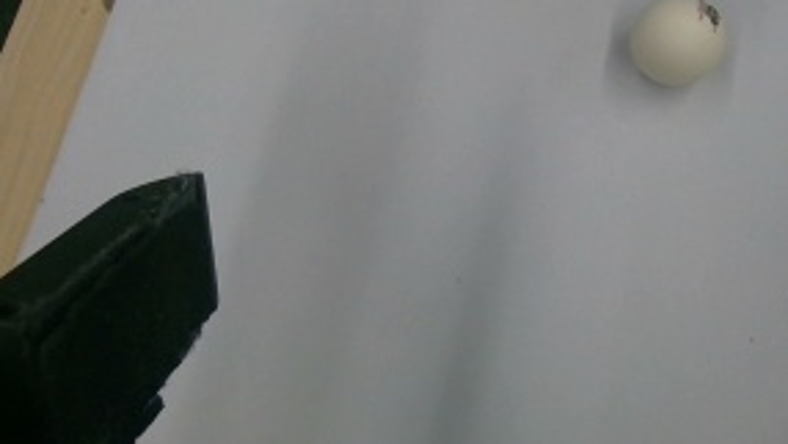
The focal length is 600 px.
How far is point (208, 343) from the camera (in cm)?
30.2
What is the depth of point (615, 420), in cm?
25.5
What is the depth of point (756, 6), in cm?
28.8
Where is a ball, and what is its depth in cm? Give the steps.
Location: (681, 39)
Edges: (643, 75), (713, 5)
Size in the image = √((713 − 643)² + (75 − 5)²) = 99 px
Physical size ≈ 4.1 cm
Depth = focal length × physical size ÷ size in the image = 600 × 4.1 ÷ 99 = 24.8 cm
